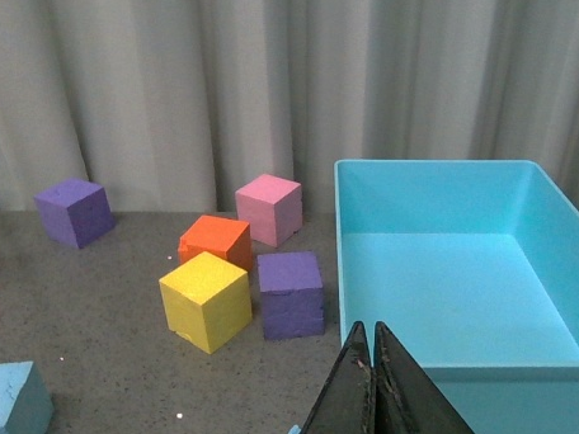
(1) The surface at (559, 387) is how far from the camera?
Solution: around 32.7 centimetres
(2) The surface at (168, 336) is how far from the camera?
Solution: around 49.8 centimetres
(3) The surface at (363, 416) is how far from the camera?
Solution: around 7.2 centimetres
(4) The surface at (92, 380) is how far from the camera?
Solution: around 45.4 centimetres
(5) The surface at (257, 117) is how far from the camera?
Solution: around 65.3 centimetres
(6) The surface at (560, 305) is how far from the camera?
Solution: around 49.8 centimetres
